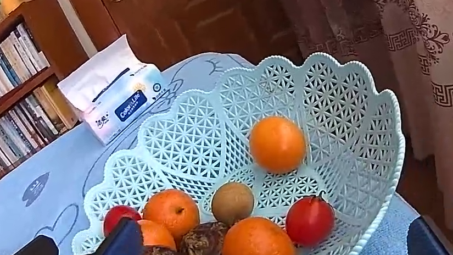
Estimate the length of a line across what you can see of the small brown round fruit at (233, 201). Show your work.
Physical size ≈ 2.9 cm
Endpoints: (212, 212), (252, 192)
Size in the image = sqrt((252 - 212)^2 + (212 - 192)^2) = 45 px
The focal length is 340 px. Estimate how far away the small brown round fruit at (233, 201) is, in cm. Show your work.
Depth = focal length * physical size / size in the image = 340 * 2.9 / 45 = 21.9 cm
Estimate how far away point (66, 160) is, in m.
0.437
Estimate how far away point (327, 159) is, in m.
0.229
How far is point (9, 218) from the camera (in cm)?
37.4
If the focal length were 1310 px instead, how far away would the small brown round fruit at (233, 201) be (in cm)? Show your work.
Depth = focal length * physical size / size in the image = 1310 * 2.9 / 45 = 84.4 cm
